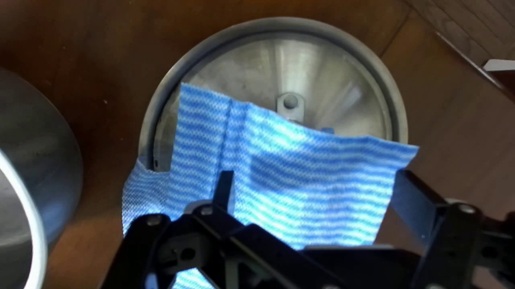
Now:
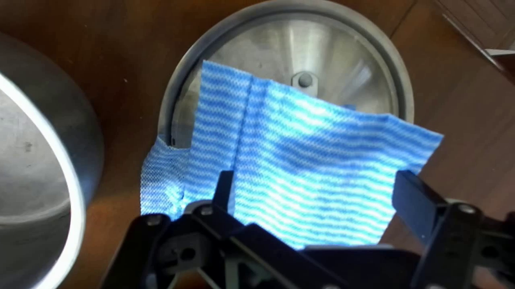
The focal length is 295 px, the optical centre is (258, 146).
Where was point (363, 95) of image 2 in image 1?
[352, 115]
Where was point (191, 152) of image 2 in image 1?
[171, 176]
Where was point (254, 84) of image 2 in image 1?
[233, 107]
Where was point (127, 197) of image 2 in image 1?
[109, 219]
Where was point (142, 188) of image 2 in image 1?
[124, 211]
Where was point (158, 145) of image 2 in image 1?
[138, 168]
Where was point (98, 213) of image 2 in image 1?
[79, 236]
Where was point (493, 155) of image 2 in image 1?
[494, 177]
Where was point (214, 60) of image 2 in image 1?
[194, 81]
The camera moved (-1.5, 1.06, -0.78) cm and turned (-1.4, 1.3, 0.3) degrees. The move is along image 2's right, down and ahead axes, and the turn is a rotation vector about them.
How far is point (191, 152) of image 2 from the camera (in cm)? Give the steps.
In image 1: (171, 176)
Lens distortion: small
With the camera's turn undone = (171, 176) rotated by (1.4, -1.3, -0.3) degrees = (164, 169)
Shift in x = 164 − 191 = -27 px
Pixels from centre = 164 − 258 = -94 px
Depth = (focal length × move right − pixels from centre × move ahead) ÷ shift = (295 × (-1.5) − (-94) × (-0.78)) ÷ (-27) = (-442.5 − 73.32) ÷ (-27) = -515.82 ÷ (-27) = 19.1 cm
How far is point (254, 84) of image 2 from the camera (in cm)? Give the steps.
In image 1: (233, 107)
Lens distortion: small
With the camera's turn undone = (233, 107) rotated by (1.4, -1.3, -0.3) degrees = (226, 100)
Shift in x = 226 − 254 = -28 px
Pixels from centre = 226 − 258 = -32 px
Depth = (focal length × move right − pixels from centre × move ahead) ÷ shift = (295 × (-1.5) − (-32) × (-0.78)) ÷ (-28) = (-442.5 − 24.96) ÷ (-28) = -467.46 ÷ (-28) = 16.7 cm
